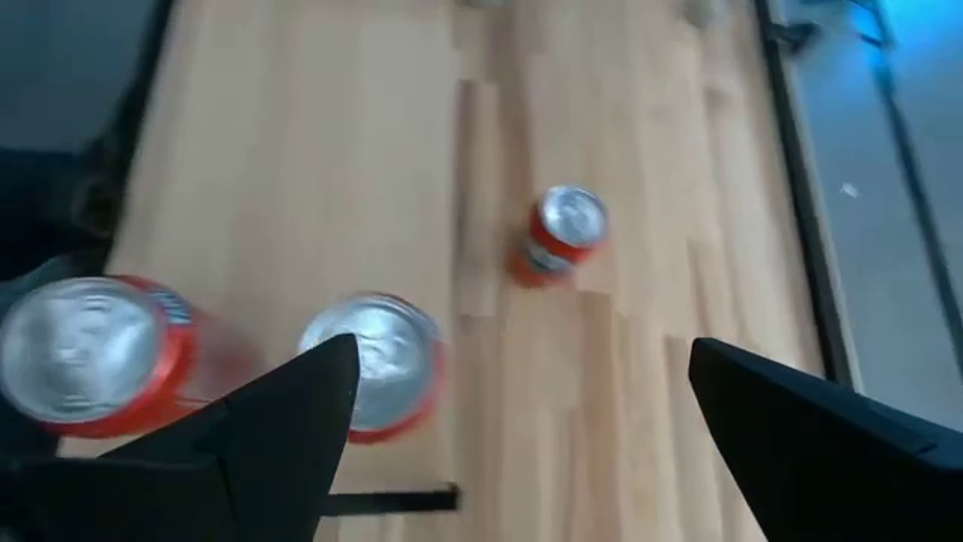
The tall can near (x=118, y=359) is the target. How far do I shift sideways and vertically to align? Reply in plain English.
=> That's 15.0 centimetres left and 3.8 centimetres down.
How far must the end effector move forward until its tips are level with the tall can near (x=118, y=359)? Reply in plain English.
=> 6.1 centimetres.
